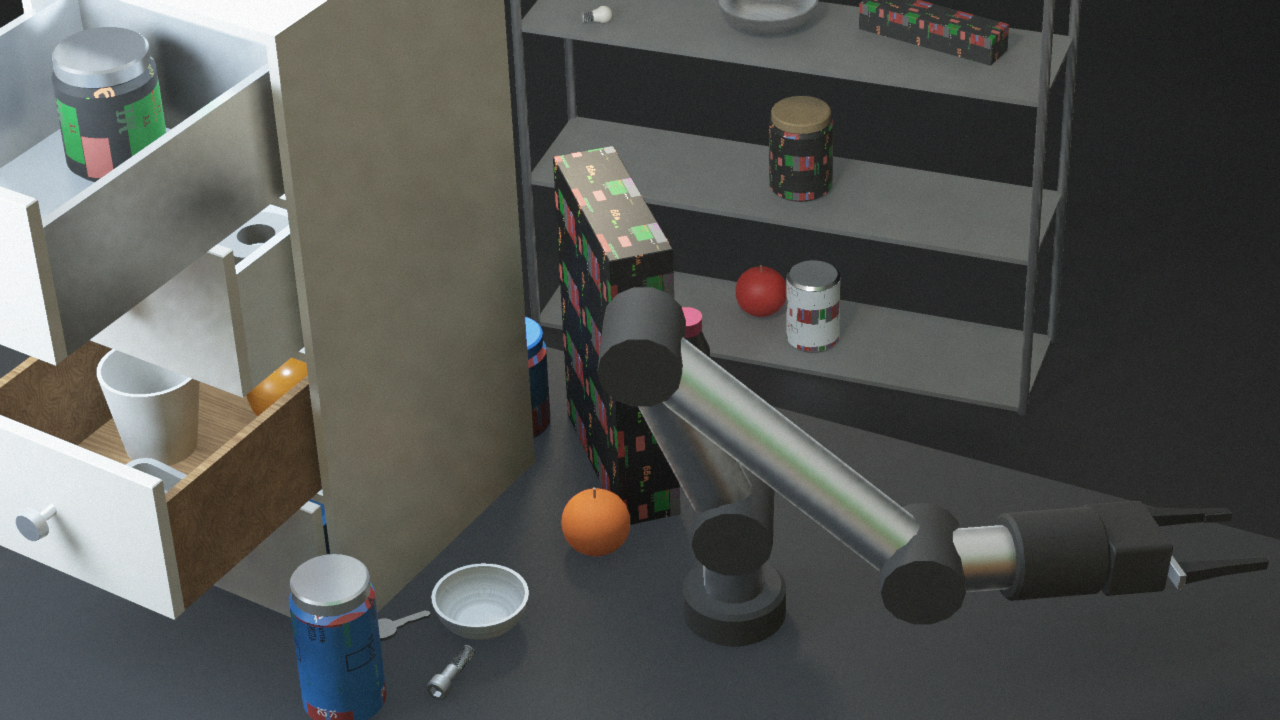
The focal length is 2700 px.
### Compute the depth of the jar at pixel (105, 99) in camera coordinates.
2.00 metres

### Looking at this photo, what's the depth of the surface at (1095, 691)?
2.20 metres

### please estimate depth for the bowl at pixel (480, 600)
2.31 metres

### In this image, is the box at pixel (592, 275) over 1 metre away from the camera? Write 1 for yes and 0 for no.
1

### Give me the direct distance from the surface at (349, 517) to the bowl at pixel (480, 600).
0.15 metres

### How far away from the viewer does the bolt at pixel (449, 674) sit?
2.22 metres

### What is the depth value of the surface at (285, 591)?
2.27 metres

